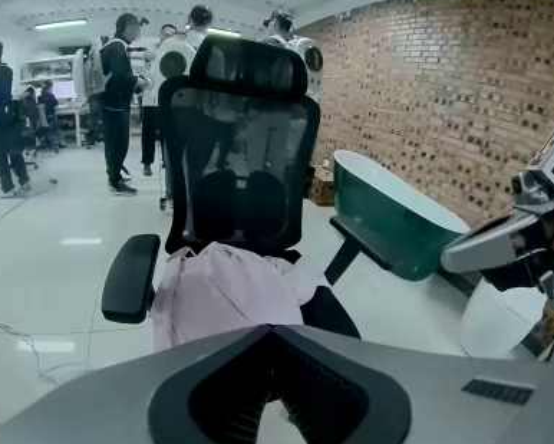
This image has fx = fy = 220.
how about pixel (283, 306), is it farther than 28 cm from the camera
yes

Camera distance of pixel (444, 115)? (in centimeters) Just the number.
151.0

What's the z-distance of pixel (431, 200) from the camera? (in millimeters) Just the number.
1666

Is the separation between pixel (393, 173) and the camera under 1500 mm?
no

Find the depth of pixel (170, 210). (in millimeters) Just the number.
1760

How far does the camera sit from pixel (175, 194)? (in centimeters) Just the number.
59.3

